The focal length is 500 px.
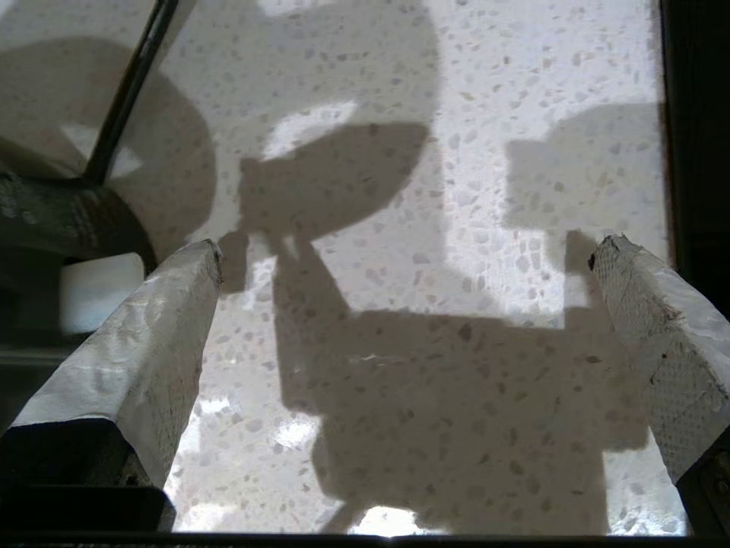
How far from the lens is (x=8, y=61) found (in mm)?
216

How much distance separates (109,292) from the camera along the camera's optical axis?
0.14m

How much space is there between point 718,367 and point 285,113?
15.2 cm

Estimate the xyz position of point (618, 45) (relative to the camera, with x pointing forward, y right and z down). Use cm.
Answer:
(15.5, 7.9, -7.2)

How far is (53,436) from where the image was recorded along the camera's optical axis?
6.8cm

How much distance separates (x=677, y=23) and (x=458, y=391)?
127mm

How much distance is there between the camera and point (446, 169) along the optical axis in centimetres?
16.2

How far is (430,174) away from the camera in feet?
0.54

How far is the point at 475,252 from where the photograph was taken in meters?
0.15

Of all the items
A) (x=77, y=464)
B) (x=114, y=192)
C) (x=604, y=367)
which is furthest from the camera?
(x=114, y=192)

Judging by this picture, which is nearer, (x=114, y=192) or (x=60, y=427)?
(x=60, y=427)

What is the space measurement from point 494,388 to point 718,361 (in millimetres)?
71

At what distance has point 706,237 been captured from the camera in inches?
5.26

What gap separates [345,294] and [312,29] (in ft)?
0.34

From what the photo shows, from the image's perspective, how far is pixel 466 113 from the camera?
6.44 inches

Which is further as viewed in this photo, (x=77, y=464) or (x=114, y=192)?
(x=114, y=192)

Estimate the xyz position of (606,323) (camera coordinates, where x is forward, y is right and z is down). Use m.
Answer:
(0.140, 0.069, 0.014)

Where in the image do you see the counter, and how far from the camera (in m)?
(411, 190), 0.164 m
